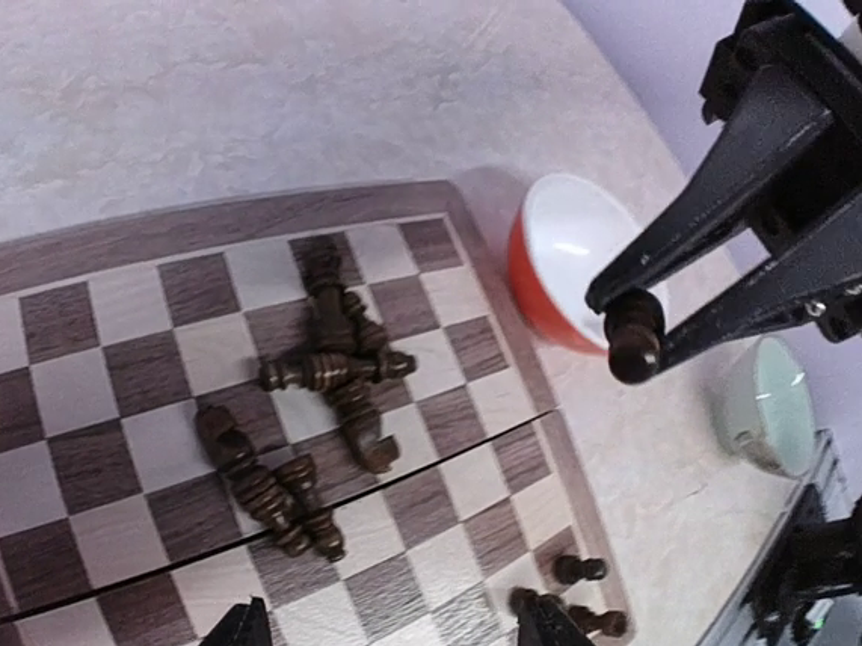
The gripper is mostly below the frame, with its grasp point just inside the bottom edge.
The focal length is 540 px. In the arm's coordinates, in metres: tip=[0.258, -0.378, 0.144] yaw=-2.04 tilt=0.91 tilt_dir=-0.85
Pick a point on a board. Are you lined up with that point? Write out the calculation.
Board: pixel (127, 498)
Spot straight below the gripper: (267, 593)
Error right in the image ≈ -0.054 m
Error up in the image ≈ 0.033 m
Image right, in the arm's axes = (cos(yaw), sin(yaw)) = (cos(-2.04), sin(-2.04)) = (-0.452, -0.892)
Image up, in the arm's axes = (-sin(yaw), cos(yaw)) = (0.892, -0.452)
Move = error right * image right + error up * image up = -0.054 * (-0.452, -0.892) + 0.033 * (0.892, -0.452) = (0.054, 0.033) m
Goal = tip + move = (0.258, -0.378) + (0.054, 0.033) = (0.312, -0.345) m
Distance to move = sqrt(0.054^2 + 0.033^2) = 0.063 m
Lined up (within 0.02 m)? 0.063 >= 0.02, so no
